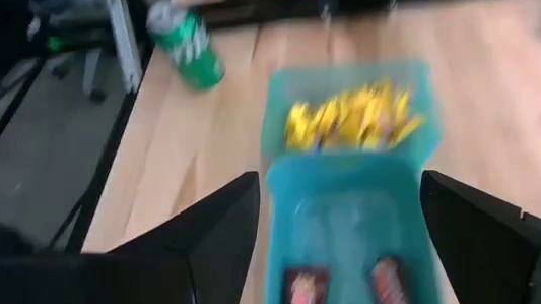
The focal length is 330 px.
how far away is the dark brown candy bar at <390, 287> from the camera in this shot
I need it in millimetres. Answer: That's 301 millimetres.
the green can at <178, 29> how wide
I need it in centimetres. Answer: About 6 centimetres across.
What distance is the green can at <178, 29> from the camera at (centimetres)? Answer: Around 41 centimetres.
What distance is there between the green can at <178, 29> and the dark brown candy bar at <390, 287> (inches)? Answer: 15 inches
